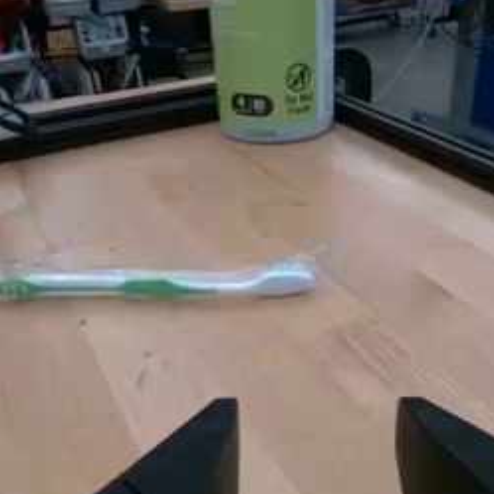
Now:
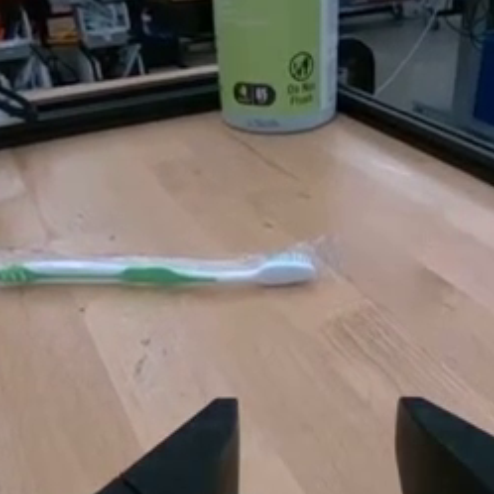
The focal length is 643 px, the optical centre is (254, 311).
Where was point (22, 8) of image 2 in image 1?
[21, 22]
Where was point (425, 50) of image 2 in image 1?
[422, 57]
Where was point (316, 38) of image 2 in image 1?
[312, 49]
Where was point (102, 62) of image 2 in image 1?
[101, 73]
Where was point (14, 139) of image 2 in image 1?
[14, 153]
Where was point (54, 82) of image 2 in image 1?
[54, 94]
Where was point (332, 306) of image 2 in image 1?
[331, 315]
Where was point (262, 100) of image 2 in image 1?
[260, 110]
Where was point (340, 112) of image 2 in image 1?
[337, 121]
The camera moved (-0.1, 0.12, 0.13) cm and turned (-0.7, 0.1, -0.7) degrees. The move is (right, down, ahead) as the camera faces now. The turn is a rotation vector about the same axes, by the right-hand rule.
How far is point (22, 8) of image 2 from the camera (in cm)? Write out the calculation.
In image 1: (21, 22)
Lens distortion: small
With the camera's turn undone = (21, 22) rotated by (0.7, -0.1, 0.7) degrees = (22, 9)
Disparity in y = 9 − 8 = 1 px, too small to triangulate
Depth by eye ≈ 186.3 cm
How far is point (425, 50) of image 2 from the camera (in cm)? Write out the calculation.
In image 1: (422, 57)
Lens distortion: small
With the camera's turn undone = (422, 57) rotated by (0.7, -0.1, 0.7) degrees = (425, 50)
Disparity in x = 425 − 425 = 0 px, too small to triangulate
Depth by eye ≈ 399.2 cm
